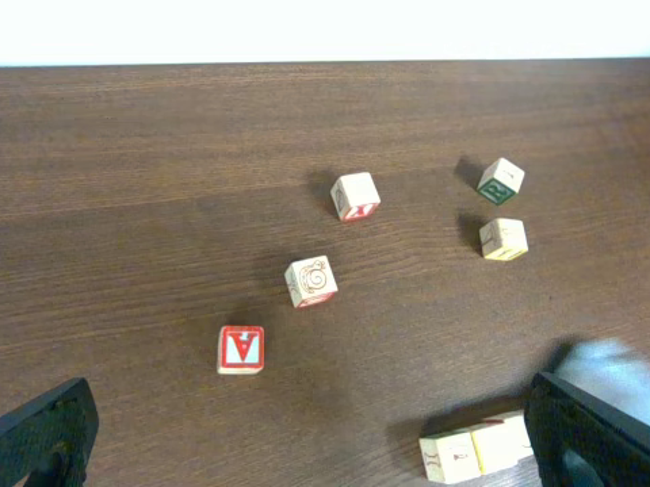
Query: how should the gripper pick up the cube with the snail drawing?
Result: Line the jaws up with two opposite side faces and close gently.
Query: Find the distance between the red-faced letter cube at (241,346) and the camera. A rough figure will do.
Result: 0.31 m.
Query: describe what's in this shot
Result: Several small printed cubes are scattered on a dark wood-grain surface, with black gripper fingers at the lower corners and a blurry pale blue thing at the right.
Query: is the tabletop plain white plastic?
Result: no, it's dark brown wood grain
